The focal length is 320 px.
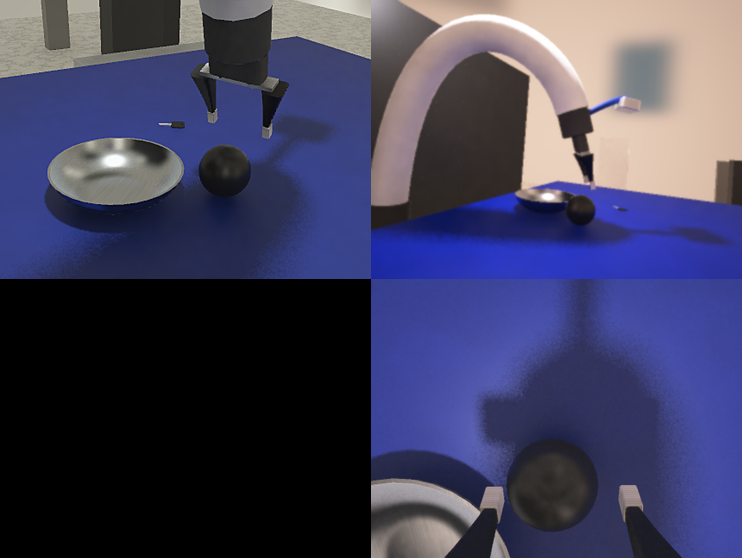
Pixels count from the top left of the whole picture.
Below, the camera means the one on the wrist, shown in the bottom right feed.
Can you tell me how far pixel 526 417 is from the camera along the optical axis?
26.3 cm

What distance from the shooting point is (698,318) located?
24.6 cm

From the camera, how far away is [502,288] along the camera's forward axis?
24.8 centimetres

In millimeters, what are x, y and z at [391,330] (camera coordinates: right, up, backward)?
(-130, 69, -256)

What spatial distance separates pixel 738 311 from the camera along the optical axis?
0.802ft

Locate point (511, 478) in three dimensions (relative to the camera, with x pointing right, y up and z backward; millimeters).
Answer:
(-31, -41, -219)

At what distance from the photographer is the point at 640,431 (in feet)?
0.86

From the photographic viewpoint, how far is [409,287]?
0.821 ft

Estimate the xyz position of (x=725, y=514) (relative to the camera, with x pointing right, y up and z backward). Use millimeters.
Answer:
(143, -82, -270)

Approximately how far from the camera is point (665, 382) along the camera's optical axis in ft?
0.84

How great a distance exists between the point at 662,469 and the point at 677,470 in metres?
0.01

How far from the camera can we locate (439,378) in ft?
0.85

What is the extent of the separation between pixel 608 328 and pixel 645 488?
135 mm

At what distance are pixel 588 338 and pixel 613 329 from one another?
0.067ft

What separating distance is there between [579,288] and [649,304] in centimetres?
5.5

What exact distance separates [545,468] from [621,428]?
3.35 inches

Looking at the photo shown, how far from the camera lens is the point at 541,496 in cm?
20.3
